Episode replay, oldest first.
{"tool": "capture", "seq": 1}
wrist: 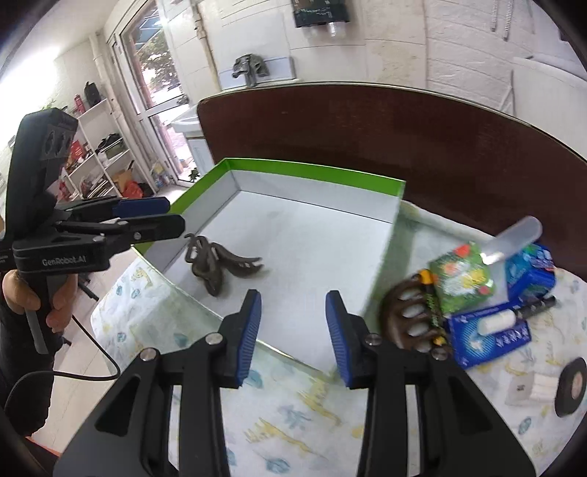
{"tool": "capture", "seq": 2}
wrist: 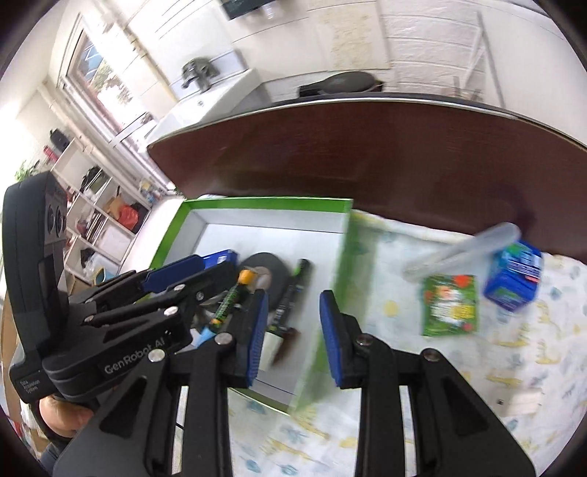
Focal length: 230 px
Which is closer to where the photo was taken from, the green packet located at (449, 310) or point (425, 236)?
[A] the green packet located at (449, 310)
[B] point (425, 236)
[A]
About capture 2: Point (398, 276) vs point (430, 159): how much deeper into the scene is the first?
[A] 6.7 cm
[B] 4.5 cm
[A]
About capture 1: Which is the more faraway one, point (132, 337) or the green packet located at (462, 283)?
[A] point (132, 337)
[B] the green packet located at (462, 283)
[A]
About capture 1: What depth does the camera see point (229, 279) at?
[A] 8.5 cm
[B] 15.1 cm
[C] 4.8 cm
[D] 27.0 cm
[D]
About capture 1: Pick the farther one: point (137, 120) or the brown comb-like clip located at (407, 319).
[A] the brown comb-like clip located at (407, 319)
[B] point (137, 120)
[B]
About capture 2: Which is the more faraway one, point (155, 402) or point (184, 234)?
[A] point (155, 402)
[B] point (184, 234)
[B]
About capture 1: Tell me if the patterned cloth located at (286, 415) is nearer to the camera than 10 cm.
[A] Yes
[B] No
[B]
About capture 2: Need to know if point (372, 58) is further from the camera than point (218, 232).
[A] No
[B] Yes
[B]
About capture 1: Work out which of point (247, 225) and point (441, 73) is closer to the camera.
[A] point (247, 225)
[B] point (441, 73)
[A]
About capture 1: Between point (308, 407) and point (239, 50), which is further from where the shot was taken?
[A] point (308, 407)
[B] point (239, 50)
[B]
